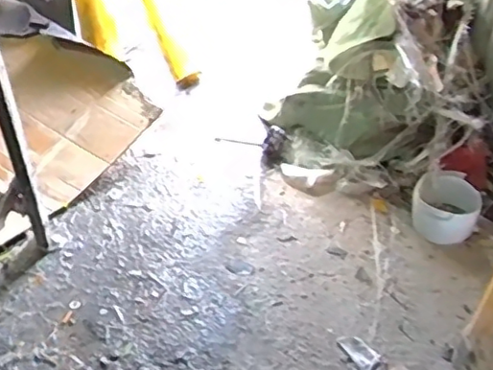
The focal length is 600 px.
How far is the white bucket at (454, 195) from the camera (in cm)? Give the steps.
Edge pixels: (445, 170), (445, 244)
Actual size ≈ 17.8 cm
Size in the image = 244 − 170 = 74 px
Depth = focal length × actual size ÷ size in the image = 600 × 17.8 ÷ 74 = 144.3 cm
